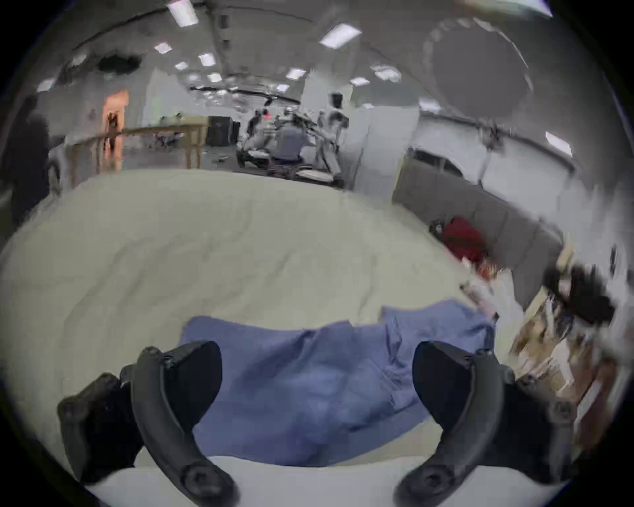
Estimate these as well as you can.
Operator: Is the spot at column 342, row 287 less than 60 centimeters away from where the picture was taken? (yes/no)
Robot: yes
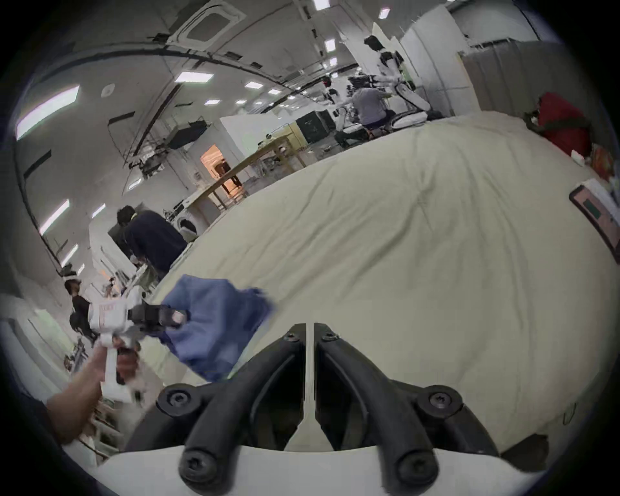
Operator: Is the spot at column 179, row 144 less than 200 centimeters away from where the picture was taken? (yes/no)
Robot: no
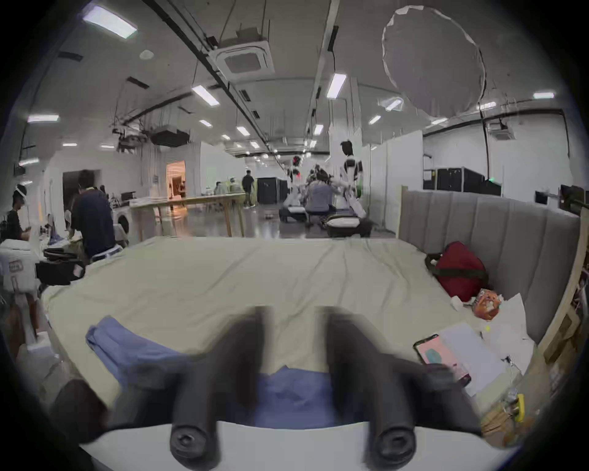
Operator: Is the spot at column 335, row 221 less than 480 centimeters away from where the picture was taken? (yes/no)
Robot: yes
